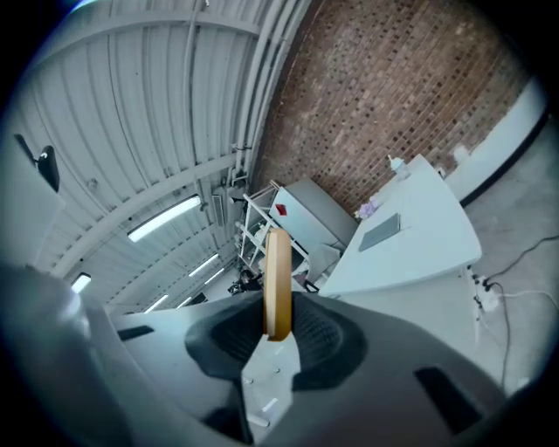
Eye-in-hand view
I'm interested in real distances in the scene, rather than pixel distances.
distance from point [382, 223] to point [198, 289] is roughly 674 cm
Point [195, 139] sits 154 cm from the camera.
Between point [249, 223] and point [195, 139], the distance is 173 cm.
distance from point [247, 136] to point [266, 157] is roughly 50 cm
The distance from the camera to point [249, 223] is 257 cm.
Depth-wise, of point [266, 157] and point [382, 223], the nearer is point [382, 223].
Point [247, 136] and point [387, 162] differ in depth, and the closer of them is point [387, 162].
